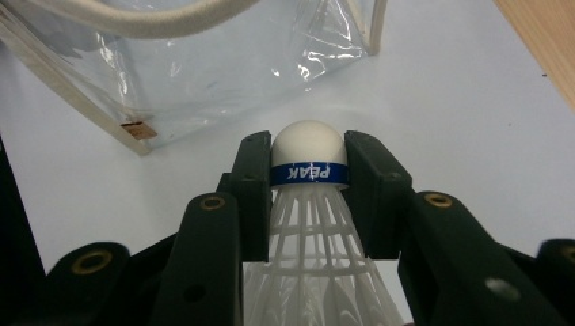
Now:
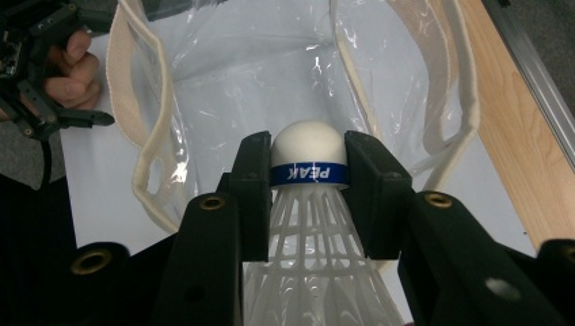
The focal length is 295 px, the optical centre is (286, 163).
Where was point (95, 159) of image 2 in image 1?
[22, 86]
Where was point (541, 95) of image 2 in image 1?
out of view
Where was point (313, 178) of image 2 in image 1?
moved
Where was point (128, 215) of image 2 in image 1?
[69, 140]
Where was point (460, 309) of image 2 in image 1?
on the gripper
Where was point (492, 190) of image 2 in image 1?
[498, 34]
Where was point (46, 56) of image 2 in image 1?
out of view
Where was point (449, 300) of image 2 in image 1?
on the gripper
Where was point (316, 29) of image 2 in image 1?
out of view
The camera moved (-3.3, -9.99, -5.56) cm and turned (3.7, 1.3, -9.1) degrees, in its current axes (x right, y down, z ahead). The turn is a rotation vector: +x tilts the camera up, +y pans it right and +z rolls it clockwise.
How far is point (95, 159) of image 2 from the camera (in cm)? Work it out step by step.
Match in image 1: (22, 86)
Lens distortion: small
Corrected for the turn = (22, 86) rotated by (-3.7, -1.3, 9.1) degrees = (29, 64)
Parallax in y = 64 - 159 = -95 px
Pixels from centre = 64 - 163 = -99 px
Depth = (focal length · move down - pixels from centre · move ahead) / parallax = (295 · (-9.99) - (-99) · (-5.56)) / (-95) = (-2947.05 - 550.44) / (-95) = -3497.49 / (-95) = 36.8 cm
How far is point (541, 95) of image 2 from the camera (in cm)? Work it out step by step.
Match in image 1: out of view, so can't triangulate
Estimated depth ≈ 102.3 cm
